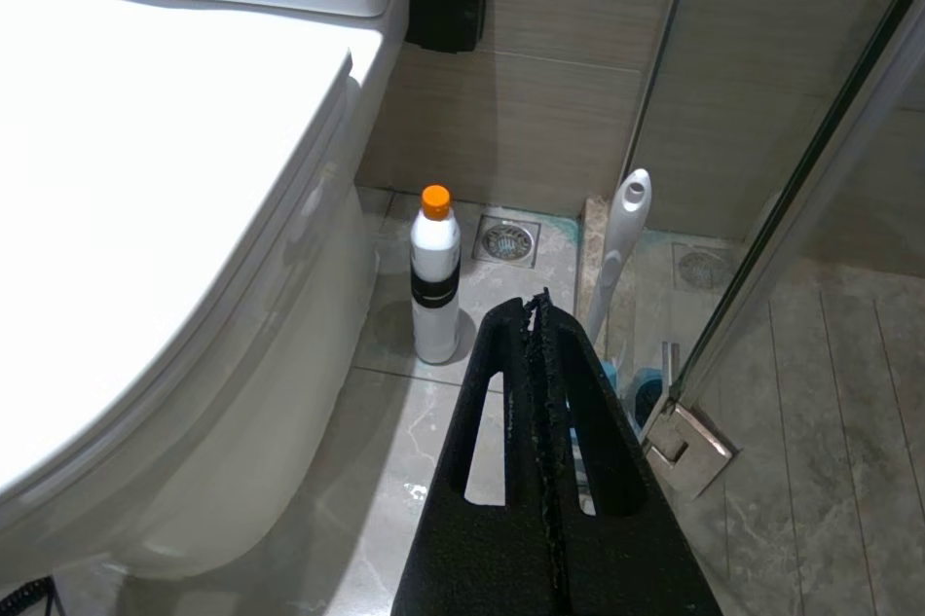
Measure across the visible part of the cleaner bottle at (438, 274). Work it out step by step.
Actual size ≈ 5.9 cm
Opposite edges: (410, 275), (459, 274)
Size in pixels = √((459 − 410)² + (275 − 274)²) = 49 px
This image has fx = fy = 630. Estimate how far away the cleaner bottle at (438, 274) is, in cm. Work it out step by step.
Distance from the camera = focal length × actual size ÷ size in pixels = 630 × 5.9 ÷ 49 = 75.9 cm
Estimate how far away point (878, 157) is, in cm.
30.0
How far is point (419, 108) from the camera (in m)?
0.95
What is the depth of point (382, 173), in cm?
106.5
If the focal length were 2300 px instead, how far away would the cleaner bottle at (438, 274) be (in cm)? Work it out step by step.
Distance from the camera = focal length × actual size ÷ size in pixels = 2300 × 5.9 ÷ 49 = 276.9 cm
